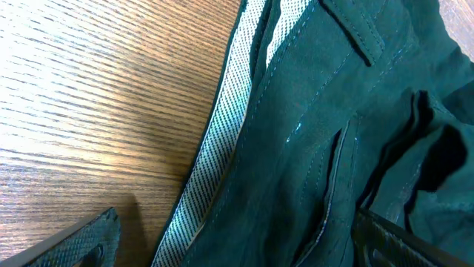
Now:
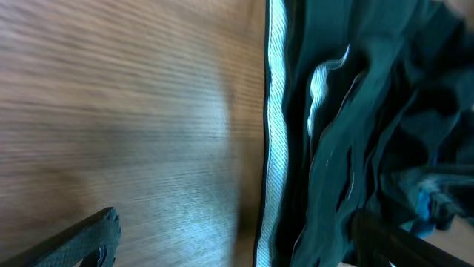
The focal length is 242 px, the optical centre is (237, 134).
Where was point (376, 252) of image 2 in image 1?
on the gripper
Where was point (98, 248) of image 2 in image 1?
on the gripper
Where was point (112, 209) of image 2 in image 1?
on the gripper
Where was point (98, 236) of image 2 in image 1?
on the gripper
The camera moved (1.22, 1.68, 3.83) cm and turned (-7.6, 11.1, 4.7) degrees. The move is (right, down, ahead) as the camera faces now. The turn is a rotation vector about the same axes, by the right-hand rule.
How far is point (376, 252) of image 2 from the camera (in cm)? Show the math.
Match in image 1: it moves with the camera, so can't triangulate
Estimated depth: about 8.0 cm
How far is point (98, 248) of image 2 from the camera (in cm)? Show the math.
Match in image 1: it moves with the camera, so can't triangulate
Estimated depth: about 8.2 cm
